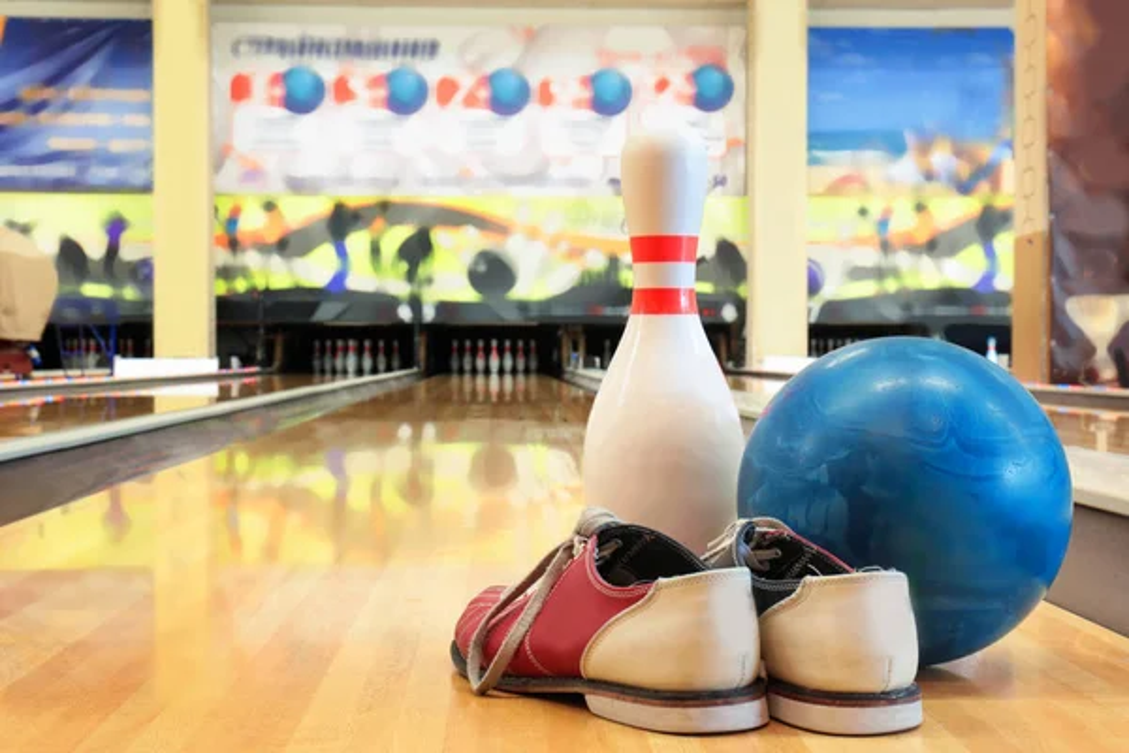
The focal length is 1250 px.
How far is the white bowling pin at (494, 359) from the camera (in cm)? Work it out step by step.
Edges: (493, 338), (495, 375)
Physical size: about 25.4 cm
Size in the image = sqrt((495 - 493)^2 + (375 - 338)^2) = 37 px
Distance from the camera = focal length * physical size / size in the image = 1250 * 25.4 / 37 = 858.1 cm
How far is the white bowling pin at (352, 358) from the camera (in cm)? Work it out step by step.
Edges: (351, 338), (351, 378)
Physical size: about 26.6 cm
Size in the image = 378 - 338 = 40 px
Distance from the camera = focal length * physical size / size in the image = 1250 * 26.6 / 40 = 831.2 cm
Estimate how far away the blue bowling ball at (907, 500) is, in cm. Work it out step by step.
Edges: (785, 383), (1044, 597)
Physical size: about 24.5 cm
Size in the image = sqrt((1044 - 785)^2 + (597 - 383)^2) = 336 px
Distance from the camera = focal length * physical size / size in the image = 1250 * 24.5 / 336 = 91.1 cm
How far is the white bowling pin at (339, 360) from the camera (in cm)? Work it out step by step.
Edges: (340, 339), (339, 376)
Physical size: about 25.5 cm
Size in the image = sqrt((340 - 339)^2 + (376 - 339)^2) = 37 px
Distance from the camera = focal length * physical size / size in the image = 1250 * 25.5 / 37 = 861.5 cm
